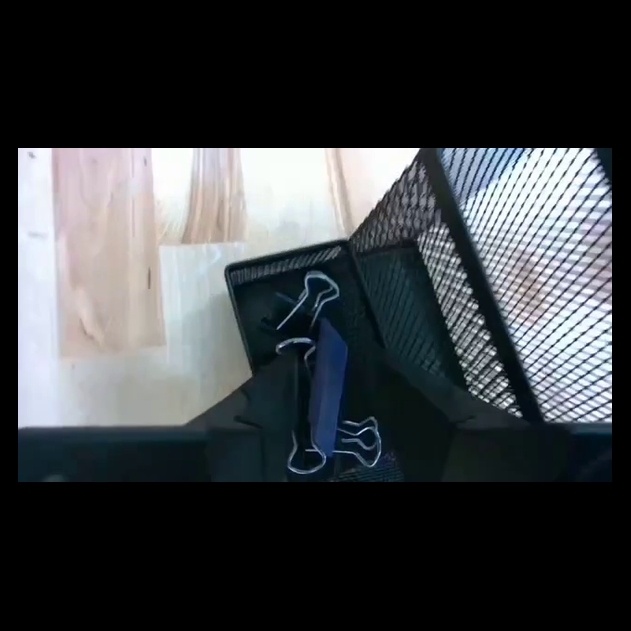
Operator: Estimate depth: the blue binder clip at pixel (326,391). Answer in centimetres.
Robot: 11.9 centimetres.
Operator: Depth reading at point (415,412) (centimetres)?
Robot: 7.4 centimetres.
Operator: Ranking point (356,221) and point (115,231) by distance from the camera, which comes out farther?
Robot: Point (356,221).
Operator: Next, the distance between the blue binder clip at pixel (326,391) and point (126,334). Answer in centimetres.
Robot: 9.5 centimetres.
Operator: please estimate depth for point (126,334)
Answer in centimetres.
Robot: 13.7 centimetres.
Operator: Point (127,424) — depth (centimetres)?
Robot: 13.2 centimetres.
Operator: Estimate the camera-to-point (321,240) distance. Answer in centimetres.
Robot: 16.8 centimetres.
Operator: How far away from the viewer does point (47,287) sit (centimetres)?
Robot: 13.2 centimetres.
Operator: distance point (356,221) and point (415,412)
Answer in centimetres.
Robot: 12.8 centimetres.
